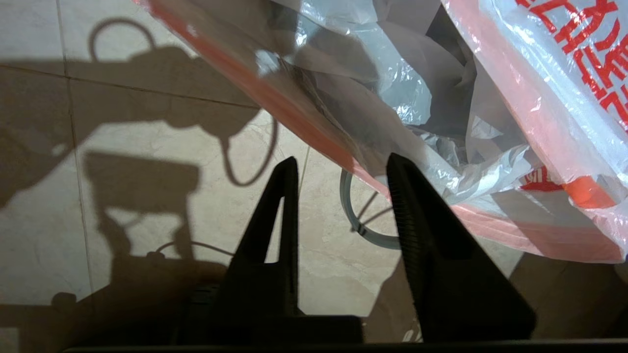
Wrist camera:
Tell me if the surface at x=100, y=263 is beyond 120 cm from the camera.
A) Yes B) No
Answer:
B)
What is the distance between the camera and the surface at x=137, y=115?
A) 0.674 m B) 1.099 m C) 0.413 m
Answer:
C)
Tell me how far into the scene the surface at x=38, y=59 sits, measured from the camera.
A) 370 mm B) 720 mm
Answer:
A)
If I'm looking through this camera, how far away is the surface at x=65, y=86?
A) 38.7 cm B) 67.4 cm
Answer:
A)
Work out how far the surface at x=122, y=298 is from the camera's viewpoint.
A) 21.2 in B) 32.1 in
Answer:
A)
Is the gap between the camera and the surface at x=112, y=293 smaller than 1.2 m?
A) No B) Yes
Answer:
B)
